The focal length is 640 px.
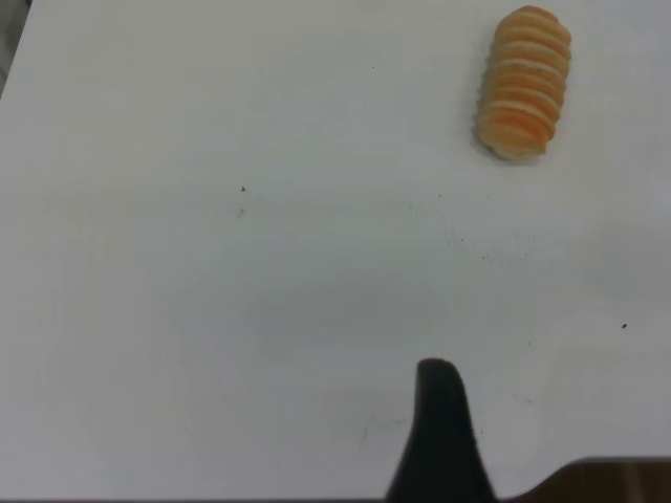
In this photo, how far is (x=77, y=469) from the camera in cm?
40.5

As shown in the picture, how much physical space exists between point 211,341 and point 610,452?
27.1 cm

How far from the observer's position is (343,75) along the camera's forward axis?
1.812 feet

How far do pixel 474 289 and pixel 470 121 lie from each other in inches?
6.04

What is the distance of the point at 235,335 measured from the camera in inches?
17.52

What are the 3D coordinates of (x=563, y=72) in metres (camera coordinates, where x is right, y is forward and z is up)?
(0.176, 0.516, 0.149)

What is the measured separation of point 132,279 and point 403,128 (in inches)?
9.58

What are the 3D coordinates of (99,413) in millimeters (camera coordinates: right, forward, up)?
(-158, 421, -100)

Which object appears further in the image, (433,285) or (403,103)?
(403,103)

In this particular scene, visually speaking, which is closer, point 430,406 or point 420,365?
point 430,406

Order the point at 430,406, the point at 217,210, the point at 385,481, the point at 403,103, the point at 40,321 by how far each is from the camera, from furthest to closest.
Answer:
the point at 403,103 > the point at 217,210 > the point at 40,321 > the point at 385,481 > the point at 430,406

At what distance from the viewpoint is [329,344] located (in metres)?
0.44

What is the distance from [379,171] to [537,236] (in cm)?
13.1

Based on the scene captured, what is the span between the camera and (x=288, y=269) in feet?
1.54

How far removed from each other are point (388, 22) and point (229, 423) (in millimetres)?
377

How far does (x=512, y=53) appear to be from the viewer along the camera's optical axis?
0.52 m

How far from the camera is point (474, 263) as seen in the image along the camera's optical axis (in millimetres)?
472

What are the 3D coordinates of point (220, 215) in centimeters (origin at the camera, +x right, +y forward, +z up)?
(-9.3, 48.9, 3.3)

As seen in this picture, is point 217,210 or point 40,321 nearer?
point 40,321

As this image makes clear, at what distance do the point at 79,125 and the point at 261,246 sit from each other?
0.620 feet

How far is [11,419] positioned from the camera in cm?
41.8

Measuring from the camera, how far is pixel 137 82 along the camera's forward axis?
1.793 ft

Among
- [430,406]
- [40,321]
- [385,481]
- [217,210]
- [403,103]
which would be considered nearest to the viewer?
[430,406]
